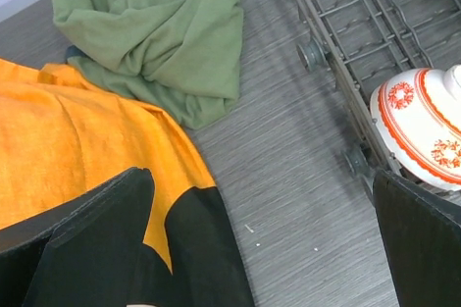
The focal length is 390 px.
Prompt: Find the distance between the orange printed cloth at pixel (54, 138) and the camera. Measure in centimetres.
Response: 28.1

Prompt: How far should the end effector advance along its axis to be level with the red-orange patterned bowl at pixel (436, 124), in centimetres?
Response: 10.1

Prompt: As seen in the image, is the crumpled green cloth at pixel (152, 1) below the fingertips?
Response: no

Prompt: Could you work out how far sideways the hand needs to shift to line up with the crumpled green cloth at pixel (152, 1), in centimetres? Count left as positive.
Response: 10.7

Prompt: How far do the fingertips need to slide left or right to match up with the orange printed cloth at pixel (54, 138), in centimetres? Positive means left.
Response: 15.5

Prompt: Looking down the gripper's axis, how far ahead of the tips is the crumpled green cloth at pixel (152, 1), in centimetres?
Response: 24.8

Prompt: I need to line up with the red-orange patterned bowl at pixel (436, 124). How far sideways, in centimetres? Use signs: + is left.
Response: -12.6

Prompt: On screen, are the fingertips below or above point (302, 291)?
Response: above

